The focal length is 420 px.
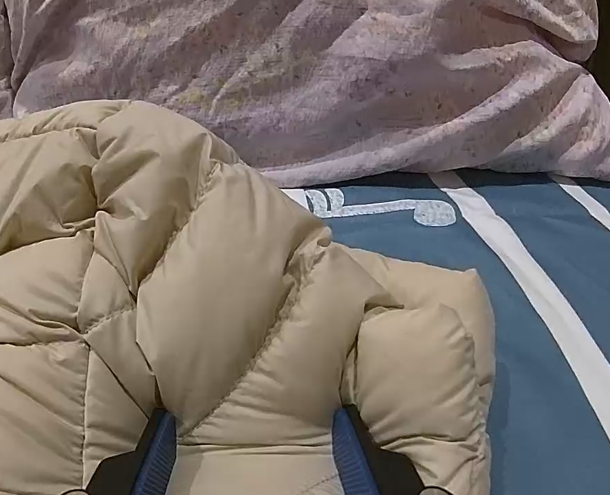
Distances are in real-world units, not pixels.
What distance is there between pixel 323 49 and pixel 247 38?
2.02 inches

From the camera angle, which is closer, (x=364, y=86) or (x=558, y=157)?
(x=364, y=86)

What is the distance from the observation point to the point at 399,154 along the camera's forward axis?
292 millimetres

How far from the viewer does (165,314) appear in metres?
0.105

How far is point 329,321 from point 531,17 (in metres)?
0.333

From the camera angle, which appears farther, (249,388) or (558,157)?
(558,157)

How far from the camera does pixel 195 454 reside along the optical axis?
104mm

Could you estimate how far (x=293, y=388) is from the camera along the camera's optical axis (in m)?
0.108

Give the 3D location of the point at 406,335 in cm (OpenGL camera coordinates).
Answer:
(2.7, -2.2, -10.8)

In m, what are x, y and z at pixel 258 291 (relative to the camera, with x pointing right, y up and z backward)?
(-0.012, -0.012, -0.110)

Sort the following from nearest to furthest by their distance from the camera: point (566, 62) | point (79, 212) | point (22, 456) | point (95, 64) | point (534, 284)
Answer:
1. point (22, 456)
2. point (79, 212)
3. point (534, 284)
4. point (95, 64)
5. point (566, 62)

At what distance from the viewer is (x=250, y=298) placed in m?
0.110

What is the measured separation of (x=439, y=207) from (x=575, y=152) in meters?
0.168

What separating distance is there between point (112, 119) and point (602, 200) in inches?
15.08

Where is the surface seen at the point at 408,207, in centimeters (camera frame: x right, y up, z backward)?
(7.0, 2.8, -28.1)

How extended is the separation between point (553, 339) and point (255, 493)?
0.170 m

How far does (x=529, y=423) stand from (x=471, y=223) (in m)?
0.152

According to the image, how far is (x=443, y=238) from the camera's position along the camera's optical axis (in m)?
0.256

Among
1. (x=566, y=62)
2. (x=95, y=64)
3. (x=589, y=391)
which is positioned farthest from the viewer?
(x=566, y=62)

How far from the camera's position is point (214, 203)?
0.381 feet

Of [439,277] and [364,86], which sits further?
[364,86]

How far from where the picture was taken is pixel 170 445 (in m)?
0.099

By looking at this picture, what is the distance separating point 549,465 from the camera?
0.131 meters
